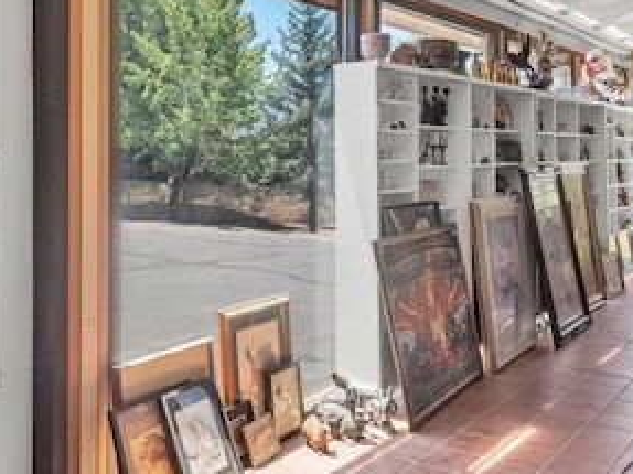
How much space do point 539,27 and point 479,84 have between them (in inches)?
68.5

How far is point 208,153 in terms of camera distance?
10.6 ft

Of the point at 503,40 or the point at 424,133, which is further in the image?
the point at 503,40

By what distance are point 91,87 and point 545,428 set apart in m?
2.43

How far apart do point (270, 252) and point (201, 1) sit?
1185 mm

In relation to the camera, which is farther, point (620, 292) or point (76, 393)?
point (620, 292)

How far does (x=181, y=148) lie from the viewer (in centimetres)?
308

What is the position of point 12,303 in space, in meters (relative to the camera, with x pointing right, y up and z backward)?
(-0.98, -0.21, -2.53)

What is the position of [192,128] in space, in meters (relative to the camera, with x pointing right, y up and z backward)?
(-0.50, 0.45, -3.13)

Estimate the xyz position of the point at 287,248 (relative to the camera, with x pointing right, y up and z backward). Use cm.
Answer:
(-14, -4, -373)

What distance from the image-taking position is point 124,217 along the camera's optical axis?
2835 mm

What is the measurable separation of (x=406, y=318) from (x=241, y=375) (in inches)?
35.6

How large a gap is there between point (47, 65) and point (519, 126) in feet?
12.1

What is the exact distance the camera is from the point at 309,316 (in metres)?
3.87

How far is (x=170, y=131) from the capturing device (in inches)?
119

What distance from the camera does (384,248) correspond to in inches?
143

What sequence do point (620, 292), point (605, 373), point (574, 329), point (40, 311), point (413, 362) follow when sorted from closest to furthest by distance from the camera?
point (40, 311), point (413, 362), point (605, 373), point (574, 329), point (620, 292)

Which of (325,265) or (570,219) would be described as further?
(570,219)

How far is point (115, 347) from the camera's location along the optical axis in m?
2.77

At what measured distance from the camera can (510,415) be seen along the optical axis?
12.3 feet

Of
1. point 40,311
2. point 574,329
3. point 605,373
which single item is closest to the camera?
point 40,311

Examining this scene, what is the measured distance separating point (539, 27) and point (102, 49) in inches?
169

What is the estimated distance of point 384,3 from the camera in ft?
13.7
